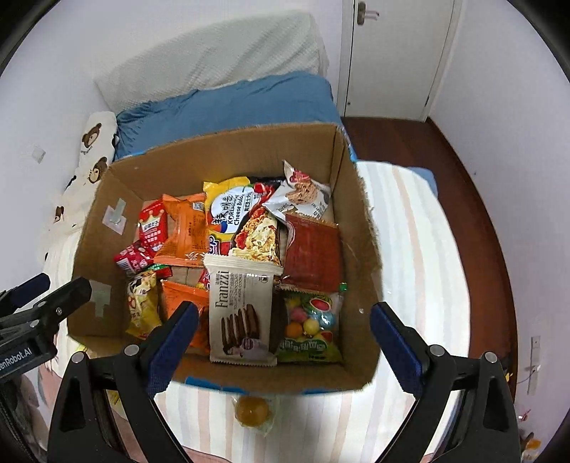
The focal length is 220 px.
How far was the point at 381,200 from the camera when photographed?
1.047ft

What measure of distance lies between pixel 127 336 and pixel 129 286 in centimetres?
8.8

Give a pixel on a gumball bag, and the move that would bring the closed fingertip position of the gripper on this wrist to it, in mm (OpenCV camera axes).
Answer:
(310, 324), offset (20, 53, 98)

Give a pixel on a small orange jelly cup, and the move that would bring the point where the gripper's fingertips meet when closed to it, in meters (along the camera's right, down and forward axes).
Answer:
(253, 410), offset (-0.046, 0.163, 0.071)

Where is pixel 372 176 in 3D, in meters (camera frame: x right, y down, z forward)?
(0.133, -0.108, 0.334)

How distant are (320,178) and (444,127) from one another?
2017 millimetres

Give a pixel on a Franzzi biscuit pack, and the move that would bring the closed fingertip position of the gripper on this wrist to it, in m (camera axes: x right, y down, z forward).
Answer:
(241, 313), offset (-0.054, 0.038, 0.088)

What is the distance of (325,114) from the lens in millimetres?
864

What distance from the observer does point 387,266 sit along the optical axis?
282mm

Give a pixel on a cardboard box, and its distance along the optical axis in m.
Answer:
[221,150], 0.263 m

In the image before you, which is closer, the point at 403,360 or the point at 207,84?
the point at 403,360

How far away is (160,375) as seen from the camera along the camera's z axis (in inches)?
2.63

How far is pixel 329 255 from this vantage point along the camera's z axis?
254 millimetres

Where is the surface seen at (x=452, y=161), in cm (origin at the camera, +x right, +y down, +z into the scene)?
(143.8, -71.7, 146.0)

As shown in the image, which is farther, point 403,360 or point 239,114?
point 239,114

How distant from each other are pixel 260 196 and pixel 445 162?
1.903m

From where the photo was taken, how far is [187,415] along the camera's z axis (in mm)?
213

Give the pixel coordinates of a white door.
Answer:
[395,53]

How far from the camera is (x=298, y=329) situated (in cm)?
22.7

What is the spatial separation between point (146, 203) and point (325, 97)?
99.4 centimetres

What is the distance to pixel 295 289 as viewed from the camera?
0.226 meters
